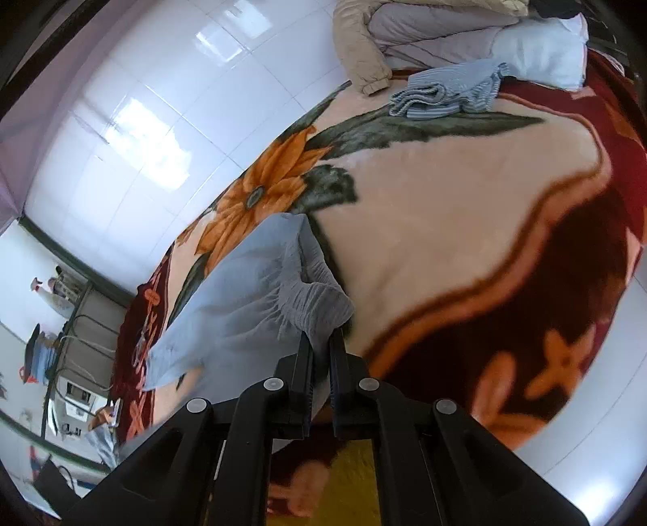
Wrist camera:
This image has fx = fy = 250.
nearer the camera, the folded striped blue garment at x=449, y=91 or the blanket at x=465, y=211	the blanket
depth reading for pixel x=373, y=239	27.3 centimeters
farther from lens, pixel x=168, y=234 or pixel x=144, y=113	pixel x=168, y=234
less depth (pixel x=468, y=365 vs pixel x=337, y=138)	pixel x=468, y=365
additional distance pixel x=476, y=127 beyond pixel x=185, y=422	19.3 centimeters
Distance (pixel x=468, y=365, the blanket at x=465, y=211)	15.1 centimeters
